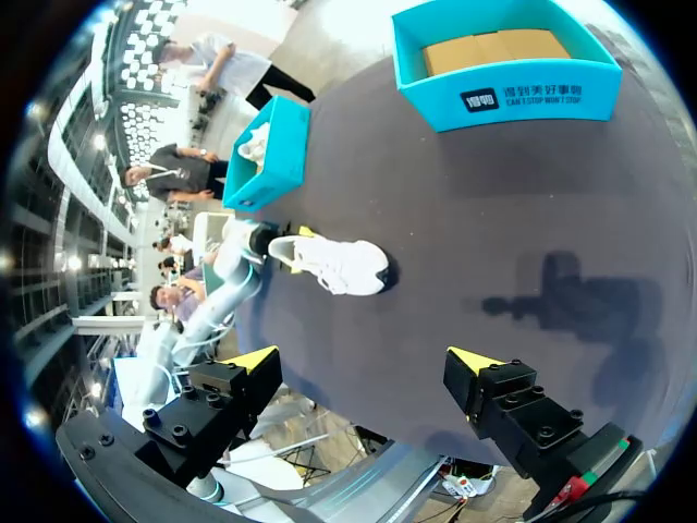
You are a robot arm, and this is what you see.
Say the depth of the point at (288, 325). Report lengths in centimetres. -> 66.6 centimetres
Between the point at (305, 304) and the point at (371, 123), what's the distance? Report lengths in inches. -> 19.6 inches
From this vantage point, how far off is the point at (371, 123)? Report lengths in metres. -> 0.471 metres
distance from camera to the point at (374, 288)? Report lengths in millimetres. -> 405 millimetres
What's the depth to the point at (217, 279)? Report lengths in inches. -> 55.2 inches
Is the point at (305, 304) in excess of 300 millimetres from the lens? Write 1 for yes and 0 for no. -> 1
